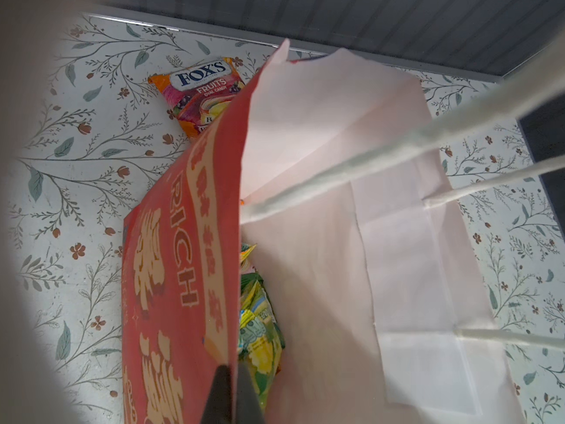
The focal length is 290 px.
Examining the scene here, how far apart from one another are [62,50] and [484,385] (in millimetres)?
535

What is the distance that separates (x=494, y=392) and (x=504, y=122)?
0.659m

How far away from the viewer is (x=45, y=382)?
0.250 m

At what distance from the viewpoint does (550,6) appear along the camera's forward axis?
0.616m

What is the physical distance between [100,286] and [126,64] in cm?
29.2

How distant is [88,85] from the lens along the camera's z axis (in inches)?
13.98

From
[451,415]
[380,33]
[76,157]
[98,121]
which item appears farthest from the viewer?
[380,33]

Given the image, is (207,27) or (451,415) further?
(207,27)

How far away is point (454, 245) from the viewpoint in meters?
0.198

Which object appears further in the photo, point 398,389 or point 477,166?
point 477,166

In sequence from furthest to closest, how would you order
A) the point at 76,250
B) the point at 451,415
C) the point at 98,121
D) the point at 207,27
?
1. the point at 207,27
2. the point at 98,121
3. the point at 76,250
4. the point at 451,415

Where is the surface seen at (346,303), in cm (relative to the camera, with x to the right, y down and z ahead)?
(4.7, 6.7, 24.1)

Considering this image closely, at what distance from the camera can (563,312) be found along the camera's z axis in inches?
22.82

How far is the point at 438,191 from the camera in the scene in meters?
0.202

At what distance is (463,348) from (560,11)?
2.356 feet

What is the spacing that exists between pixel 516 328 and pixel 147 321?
58.0cm

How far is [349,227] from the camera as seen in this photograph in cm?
23.7

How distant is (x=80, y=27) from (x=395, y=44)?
0.564 meters

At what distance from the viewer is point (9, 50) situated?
32.4 cm

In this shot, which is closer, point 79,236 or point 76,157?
point 79,236

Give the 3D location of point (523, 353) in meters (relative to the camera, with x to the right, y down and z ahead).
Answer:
(0.356, 0.202, 0.517)

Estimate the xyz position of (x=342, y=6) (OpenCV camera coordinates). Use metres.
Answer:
(0.095, -0.325, 0.523)

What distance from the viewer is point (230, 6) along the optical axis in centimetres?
47.8
